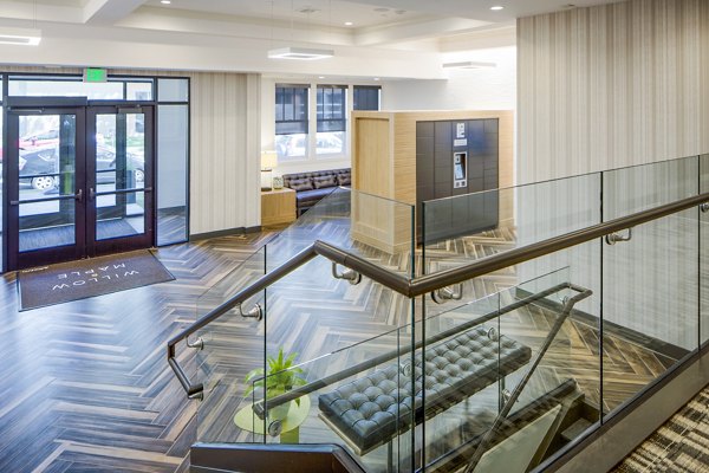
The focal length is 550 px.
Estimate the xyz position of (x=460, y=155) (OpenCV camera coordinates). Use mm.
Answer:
(1820, -1393, 9547)

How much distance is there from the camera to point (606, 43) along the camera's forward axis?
193 inches

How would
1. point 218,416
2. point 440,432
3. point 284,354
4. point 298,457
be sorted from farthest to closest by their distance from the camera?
point 218,416, point 284,354, point 298,457, point 440,432

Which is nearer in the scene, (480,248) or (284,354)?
(480,248)

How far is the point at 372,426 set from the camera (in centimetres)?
182

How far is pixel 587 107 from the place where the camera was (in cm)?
514

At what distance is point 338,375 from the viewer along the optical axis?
2082 millimetres

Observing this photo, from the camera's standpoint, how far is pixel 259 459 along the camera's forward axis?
237 centimetres

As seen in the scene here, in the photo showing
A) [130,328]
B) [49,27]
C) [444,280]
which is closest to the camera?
[444,280]

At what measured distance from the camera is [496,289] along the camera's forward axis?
1.91m

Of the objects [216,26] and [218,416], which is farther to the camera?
[216,26]

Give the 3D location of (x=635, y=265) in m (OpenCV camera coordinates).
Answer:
(1.39, 0.14, 2.74)

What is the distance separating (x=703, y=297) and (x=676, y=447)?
102 centimetres

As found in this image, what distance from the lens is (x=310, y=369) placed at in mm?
2152

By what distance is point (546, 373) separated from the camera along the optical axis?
2.12m

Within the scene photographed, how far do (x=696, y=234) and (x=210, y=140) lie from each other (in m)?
8.27

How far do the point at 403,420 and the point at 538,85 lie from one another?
184 inches

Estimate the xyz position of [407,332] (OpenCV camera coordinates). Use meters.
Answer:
(0.15, 0.27, 1.55)

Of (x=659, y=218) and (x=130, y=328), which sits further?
(x=130, y=328)

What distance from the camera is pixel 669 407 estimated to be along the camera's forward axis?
220cm

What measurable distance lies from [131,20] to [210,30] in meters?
1.17

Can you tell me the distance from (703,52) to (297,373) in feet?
13.7

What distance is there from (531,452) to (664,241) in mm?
1420
